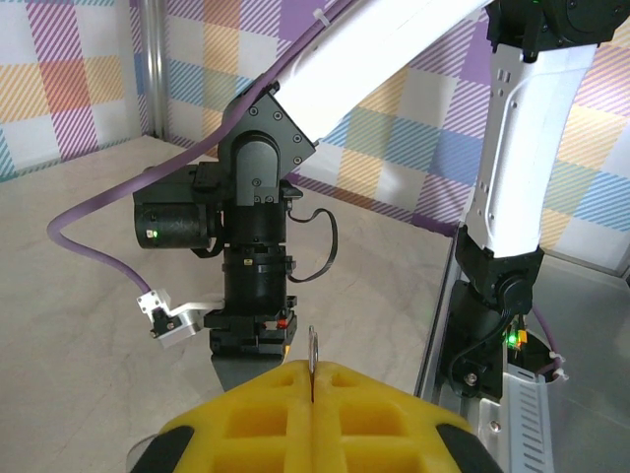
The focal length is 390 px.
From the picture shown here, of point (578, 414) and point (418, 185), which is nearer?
point (578, 414)

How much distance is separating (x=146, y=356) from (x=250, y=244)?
19.5 cm

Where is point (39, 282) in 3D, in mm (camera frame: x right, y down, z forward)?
(-324, 53, 460)

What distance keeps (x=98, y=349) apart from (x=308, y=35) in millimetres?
358

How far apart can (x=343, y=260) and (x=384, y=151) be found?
29.0 cm

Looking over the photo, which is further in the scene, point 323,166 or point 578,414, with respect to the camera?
point 323,166

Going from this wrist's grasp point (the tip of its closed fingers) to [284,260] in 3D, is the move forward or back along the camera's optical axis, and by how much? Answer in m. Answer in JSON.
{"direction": "forward", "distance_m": 0.233}

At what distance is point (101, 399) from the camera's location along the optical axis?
351mm

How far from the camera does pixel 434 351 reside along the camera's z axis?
465 millimetres

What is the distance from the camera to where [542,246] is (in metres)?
0.72

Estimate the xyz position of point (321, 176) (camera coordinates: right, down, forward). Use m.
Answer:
(0.026, -0.134, 0.855)

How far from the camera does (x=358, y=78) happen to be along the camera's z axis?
269mm

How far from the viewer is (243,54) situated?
0.80 m

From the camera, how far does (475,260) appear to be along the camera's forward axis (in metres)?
0.42

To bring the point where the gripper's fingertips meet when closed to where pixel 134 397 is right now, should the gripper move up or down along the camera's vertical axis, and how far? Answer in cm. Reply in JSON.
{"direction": "down", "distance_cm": 11.4}

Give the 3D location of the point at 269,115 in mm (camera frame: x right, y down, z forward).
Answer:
(-28, -85, 268)

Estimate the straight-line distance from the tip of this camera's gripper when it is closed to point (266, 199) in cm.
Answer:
20.8

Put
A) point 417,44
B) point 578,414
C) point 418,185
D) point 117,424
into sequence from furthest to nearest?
point 418,185 > point 578,414 > point 117,424 > point 417,44

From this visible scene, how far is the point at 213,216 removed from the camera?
0.31 metres

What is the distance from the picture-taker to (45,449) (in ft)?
1.02

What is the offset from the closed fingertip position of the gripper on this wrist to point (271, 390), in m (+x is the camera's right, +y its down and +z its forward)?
(-0.008, -0.005, -0.017)

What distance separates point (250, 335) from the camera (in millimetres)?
302

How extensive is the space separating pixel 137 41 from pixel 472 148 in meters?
0.73

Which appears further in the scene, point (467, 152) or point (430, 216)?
point (430, 216)

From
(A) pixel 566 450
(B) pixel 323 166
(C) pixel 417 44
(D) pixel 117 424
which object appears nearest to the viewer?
(C) pixel 417 44

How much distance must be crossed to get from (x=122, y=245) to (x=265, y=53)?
486mm

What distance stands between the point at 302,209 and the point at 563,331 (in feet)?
1.46
